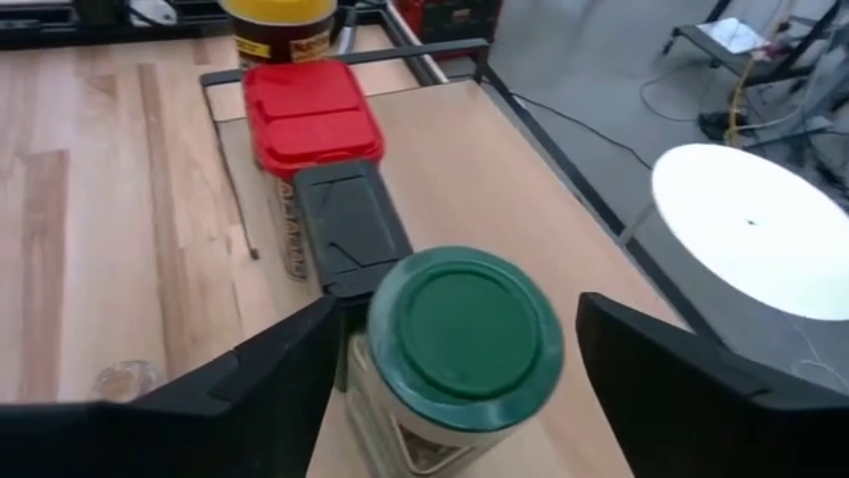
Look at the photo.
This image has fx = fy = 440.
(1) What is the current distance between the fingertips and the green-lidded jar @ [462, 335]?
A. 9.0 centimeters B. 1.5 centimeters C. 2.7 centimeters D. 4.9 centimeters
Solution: B.
